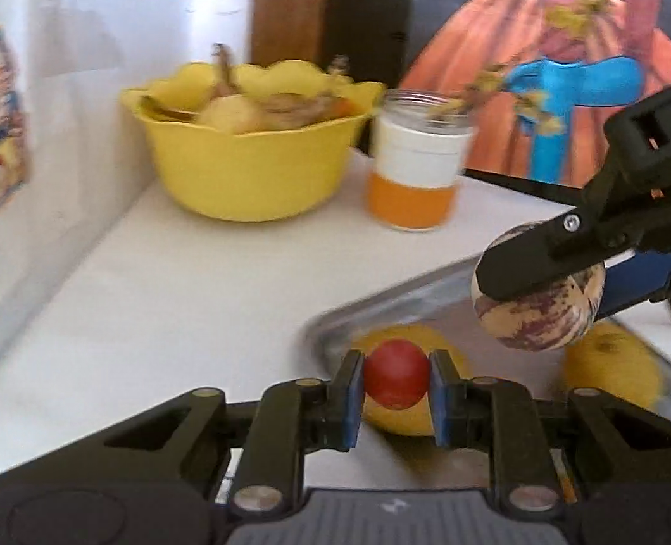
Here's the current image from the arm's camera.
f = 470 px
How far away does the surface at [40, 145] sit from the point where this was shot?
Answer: 24.8 centimeters
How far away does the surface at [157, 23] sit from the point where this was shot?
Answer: 37.2 centimeters
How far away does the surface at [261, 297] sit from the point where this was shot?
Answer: 31.3 centimeters
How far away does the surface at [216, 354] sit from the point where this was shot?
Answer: 26.8 centimeters
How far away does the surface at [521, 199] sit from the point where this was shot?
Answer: 47.8 centimeters
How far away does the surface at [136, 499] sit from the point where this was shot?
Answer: 5.8 centimeters
